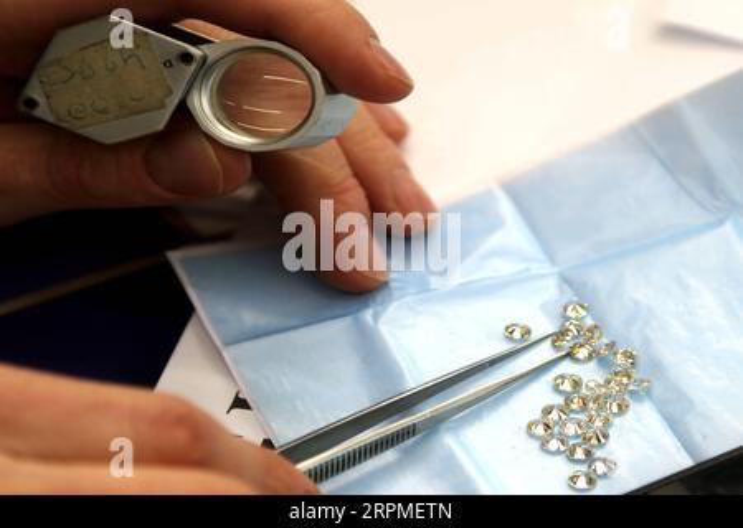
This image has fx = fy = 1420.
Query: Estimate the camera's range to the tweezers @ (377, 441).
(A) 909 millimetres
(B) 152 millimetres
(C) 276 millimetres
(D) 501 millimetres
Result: (C)
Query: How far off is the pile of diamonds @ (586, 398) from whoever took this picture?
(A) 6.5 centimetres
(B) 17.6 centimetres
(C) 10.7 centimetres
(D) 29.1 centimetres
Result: (D)
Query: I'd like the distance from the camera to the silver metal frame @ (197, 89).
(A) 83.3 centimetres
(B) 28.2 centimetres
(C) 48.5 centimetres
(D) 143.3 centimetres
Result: (B)
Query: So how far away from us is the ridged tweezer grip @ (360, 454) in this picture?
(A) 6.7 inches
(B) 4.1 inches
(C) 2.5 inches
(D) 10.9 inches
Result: (D)
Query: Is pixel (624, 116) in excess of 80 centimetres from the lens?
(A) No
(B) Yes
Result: (A)
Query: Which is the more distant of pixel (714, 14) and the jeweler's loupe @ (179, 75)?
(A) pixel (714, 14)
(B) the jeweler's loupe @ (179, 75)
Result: (A)
